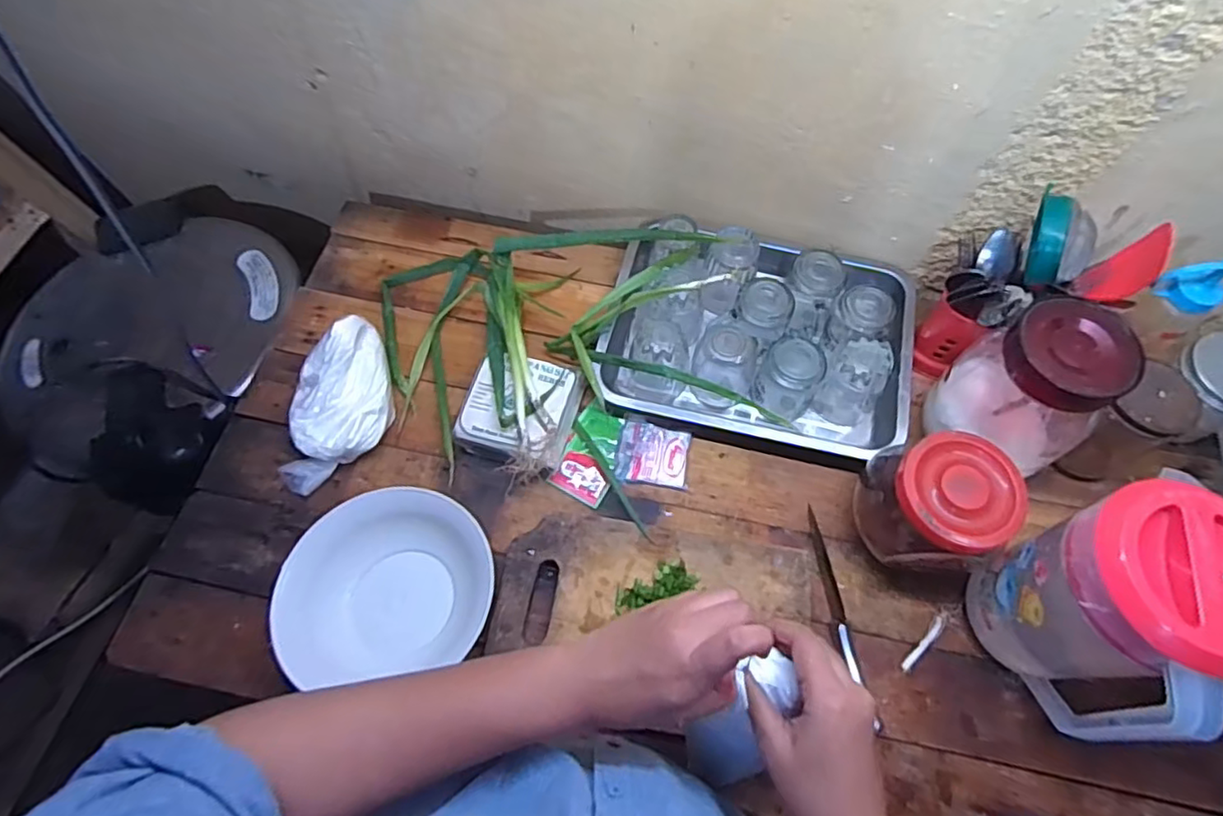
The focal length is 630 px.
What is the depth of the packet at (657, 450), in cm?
69.0
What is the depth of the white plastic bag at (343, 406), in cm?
66.7
